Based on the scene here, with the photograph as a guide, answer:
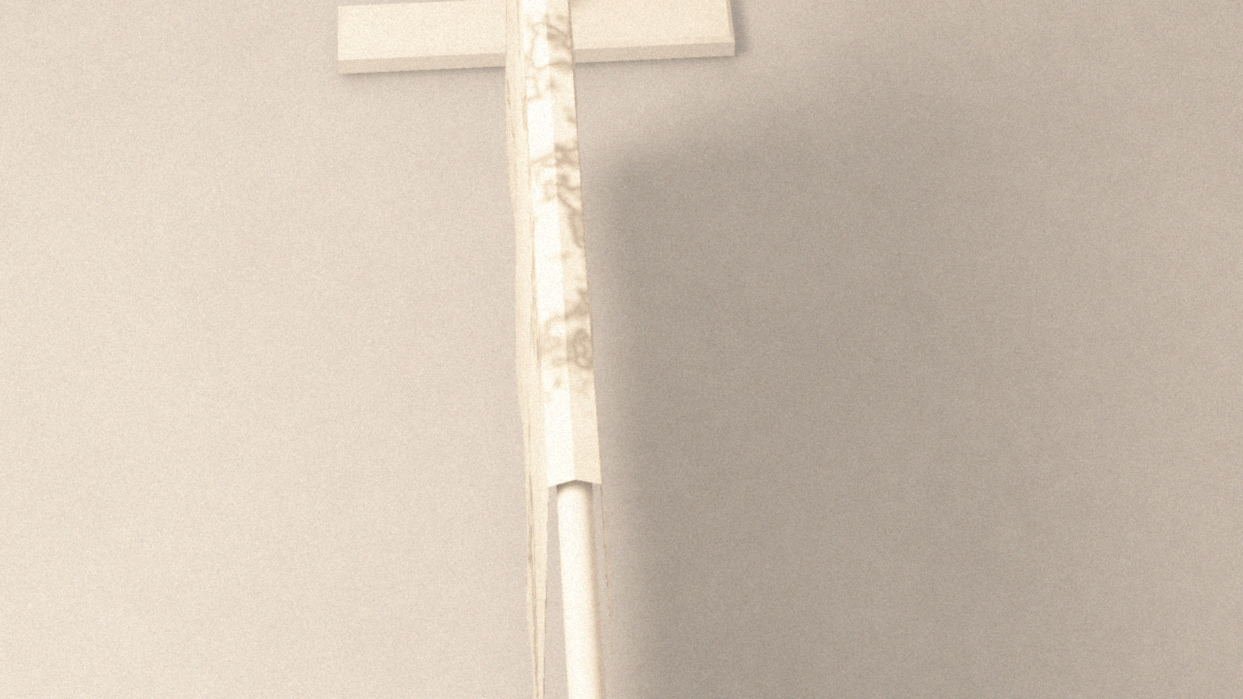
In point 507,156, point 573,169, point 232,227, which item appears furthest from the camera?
point 232,227

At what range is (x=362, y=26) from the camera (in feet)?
3.363

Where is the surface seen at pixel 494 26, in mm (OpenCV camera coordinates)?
(-51, -131, 1025)

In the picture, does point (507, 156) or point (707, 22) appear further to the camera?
point (707, 22)

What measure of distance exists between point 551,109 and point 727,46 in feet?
1.182

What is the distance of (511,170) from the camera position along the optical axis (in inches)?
35.16

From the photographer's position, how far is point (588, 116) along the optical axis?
1012 millimetres

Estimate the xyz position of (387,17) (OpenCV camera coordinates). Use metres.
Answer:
(-0.095, -0.135, 1.028)

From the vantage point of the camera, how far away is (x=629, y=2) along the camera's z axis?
103.3cm

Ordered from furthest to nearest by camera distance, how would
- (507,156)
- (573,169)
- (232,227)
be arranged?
(232,227) → (507,156) → (573,169)

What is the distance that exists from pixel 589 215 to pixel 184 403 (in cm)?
17.3

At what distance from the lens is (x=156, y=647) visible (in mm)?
867

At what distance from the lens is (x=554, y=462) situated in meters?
0.609

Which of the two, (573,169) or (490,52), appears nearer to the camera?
(573,169)

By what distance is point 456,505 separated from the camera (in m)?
0.901

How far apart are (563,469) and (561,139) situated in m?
0.105

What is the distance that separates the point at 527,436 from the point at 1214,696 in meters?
0.263

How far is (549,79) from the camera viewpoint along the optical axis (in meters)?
0.681

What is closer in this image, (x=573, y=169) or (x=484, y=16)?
(x=573, y=169)

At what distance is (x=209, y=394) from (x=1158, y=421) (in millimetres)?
347

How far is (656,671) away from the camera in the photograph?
0.861 metres

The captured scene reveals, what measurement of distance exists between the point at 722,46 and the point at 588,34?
54 millimetres

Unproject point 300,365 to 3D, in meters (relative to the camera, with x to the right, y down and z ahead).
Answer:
(-0.119, 0.006, 0.938)
